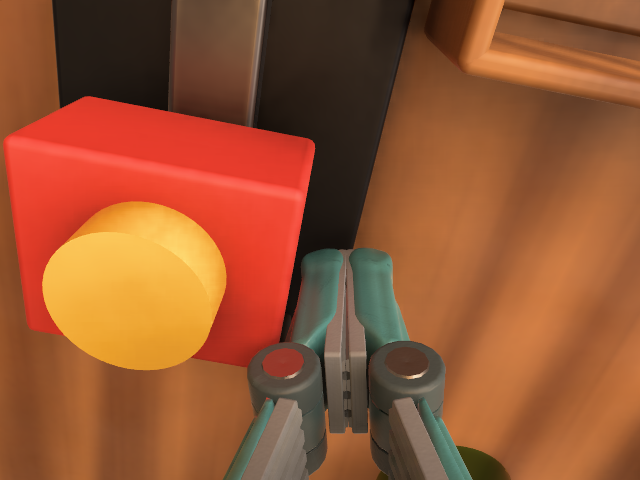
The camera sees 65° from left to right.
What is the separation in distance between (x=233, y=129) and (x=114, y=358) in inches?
2.14

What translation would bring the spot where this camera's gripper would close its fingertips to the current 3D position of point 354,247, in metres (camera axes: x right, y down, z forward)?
(0.004, -0.017, 0.030)

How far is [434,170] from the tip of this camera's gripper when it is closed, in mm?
51

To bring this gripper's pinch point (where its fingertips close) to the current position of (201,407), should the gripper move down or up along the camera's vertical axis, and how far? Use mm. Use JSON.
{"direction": "down", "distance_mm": 49}

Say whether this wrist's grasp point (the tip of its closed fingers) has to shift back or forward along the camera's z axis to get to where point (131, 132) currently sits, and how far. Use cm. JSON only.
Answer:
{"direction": "back", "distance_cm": 3.5}

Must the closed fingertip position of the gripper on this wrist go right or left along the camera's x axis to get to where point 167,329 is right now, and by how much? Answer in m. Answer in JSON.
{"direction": "left", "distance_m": 0.035}

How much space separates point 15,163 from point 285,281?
53 millimetres

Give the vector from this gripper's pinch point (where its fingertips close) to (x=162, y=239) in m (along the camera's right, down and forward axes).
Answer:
(-0.034, -0.020, -0.051)

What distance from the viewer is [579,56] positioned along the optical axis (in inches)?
4.27

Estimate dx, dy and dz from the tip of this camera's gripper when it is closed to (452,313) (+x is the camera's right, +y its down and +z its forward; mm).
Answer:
(39, 6, 41)

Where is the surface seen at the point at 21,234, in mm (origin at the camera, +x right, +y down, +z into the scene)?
(-58, -1, 97)

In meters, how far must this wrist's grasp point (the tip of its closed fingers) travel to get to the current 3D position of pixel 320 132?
0.050

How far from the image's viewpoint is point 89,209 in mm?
94

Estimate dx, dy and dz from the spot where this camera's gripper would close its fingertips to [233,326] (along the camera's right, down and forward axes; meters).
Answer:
(-0.026, -0.001, -0.029)

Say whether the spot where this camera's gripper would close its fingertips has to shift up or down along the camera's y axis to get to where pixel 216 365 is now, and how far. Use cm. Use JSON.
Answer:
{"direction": "down", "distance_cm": 2.9}

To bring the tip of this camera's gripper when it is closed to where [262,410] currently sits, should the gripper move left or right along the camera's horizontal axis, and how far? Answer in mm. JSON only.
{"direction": "left", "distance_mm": 18}

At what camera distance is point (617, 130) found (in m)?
0.142

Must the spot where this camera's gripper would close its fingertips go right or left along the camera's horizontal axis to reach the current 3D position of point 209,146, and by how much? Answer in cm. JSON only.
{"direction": "left", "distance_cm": 3.0}

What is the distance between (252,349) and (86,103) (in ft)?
0.213

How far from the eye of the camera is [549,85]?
3.52 inches
